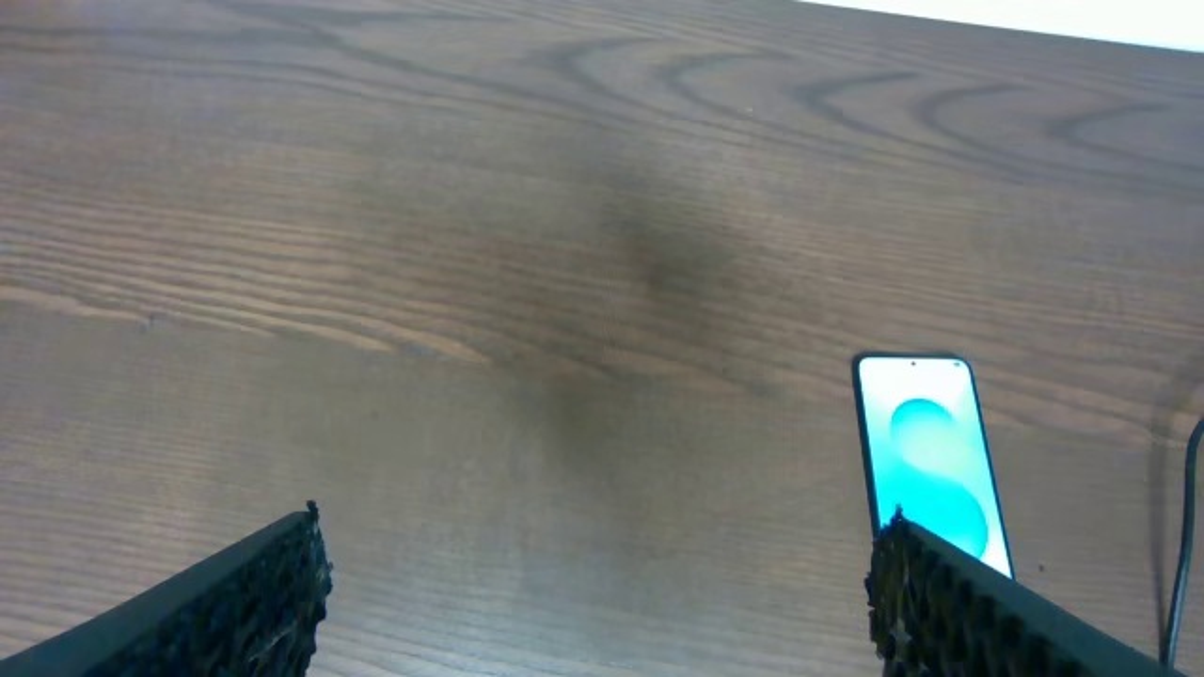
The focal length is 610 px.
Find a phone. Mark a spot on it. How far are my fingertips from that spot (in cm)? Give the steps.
Where the fingertips would meet: pixel (600, 555), depth ≈ 9.5 cm
Phone: pixel (926, 457), depth ≈ 36.5 cm
Ahead = object depth − fingertip depth = 36.5 − 9.5 = 27.0 cm
Right of the fingertips ≈ 19.3 cm
Down from the fingertips ≈ 3.8 cm
Straight-line distance = √(ahead² + right² + down²) = √(27.0² + 19.3² + 3.8²) = 33.4 cm
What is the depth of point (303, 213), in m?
0.414
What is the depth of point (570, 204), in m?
0.427
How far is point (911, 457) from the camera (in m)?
0.365
